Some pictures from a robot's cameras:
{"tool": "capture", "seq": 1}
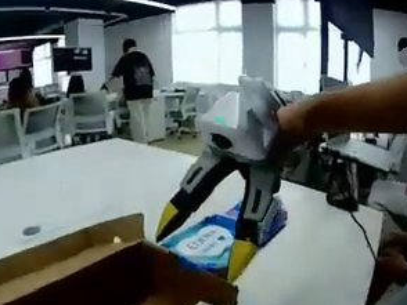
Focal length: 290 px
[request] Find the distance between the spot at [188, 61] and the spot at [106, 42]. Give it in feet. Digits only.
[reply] 7.8
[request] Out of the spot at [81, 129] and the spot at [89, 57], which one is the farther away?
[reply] spot at [89, 57]
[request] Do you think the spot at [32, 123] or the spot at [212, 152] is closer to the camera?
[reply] spot at [212, 152]
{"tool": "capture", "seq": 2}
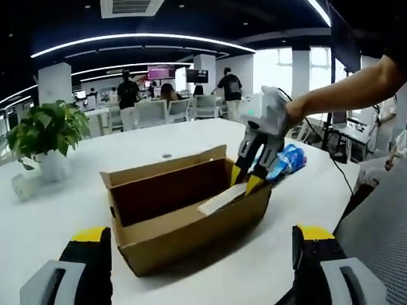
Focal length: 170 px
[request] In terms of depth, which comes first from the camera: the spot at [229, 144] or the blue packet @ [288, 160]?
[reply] blue packet @ [288, 160]
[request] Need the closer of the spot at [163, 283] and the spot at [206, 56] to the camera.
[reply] spot at [163, 283]
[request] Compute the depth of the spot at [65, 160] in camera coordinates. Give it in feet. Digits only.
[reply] 2.0
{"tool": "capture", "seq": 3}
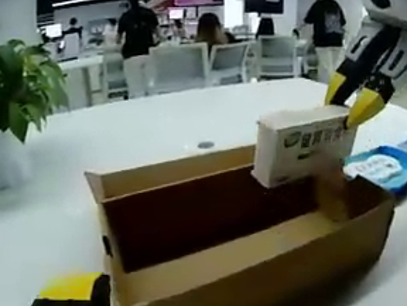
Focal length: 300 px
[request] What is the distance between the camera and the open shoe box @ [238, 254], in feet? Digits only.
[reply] 1.1
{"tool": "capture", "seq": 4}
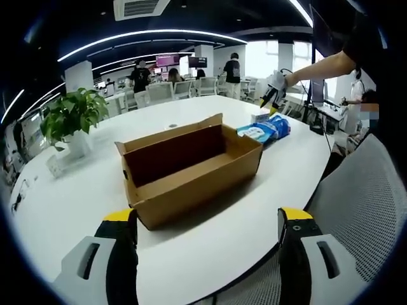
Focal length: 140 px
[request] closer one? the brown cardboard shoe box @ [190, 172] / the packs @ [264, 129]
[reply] brown cardboard shoe box
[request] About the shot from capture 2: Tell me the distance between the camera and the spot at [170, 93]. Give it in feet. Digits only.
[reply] 8.4
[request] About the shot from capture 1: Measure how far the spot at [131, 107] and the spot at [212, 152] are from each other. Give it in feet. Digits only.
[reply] 11.6
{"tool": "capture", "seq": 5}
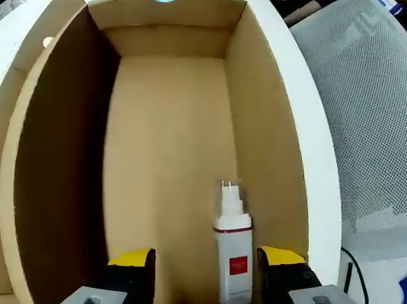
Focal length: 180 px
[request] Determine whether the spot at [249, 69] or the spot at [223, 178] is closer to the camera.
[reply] spot at [249, 69]
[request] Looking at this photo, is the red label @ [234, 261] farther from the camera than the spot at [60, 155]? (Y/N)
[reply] Y
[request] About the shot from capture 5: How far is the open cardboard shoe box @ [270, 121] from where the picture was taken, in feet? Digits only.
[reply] 0.4
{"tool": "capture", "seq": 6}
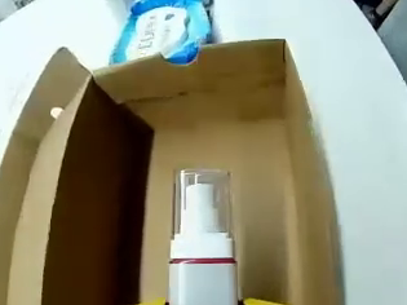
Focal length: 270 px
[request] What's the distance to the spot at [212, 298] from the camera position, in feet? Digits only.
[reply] 0.3
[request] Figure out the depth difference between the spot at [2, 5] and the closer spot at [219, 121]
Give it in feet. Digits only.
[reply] 7.5
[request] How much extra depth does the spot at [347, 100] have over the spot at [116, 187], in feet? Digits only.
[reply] 0.1
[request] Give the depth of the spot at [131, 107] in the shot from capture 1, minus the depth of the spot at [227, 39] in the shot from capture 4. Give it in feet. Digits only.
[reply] -2.4
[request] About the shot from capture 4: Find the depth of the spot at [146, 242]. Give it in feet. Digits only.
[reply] 0.6
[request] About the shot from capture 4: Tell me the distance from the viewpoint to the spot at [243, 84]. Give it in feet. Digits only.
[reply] 13.7
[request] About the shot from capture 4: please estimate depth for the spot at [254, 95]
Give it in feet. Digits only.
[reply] 14.8
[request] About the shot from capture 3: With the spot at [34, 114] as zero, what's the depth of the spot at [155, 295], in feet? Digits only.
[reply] -0.7
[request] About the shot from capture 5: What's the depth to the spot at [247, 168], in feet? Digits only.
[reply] 0.5
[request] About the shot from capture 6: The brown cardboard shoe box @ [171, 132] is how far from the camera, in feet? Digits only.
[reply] 0.9
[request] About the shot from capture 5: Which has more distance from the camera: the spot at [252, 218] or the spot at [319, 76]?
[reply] spot at [319, 76]
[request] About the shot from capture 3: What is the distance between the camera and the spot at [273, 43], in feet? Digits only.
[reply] 10.5
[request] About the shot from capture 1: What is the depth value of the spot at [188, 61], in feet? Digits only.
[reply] 19.1
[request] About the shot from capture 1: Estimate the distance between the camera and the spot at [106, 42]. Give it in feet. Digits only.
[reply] 21.8
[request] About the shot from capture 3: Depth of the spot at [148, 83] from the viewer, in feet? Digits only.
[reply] 7.6
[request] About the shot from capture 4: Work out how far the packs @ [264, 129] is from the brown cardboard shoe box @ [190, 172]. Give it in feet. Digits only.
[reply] 1.1
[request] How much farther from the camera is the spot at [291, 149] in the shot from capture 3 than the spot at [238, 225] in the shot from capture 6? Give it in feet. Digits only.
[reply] 0.2
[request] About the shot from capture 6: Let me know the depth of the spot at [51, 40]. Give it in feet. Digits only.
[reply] 1.5
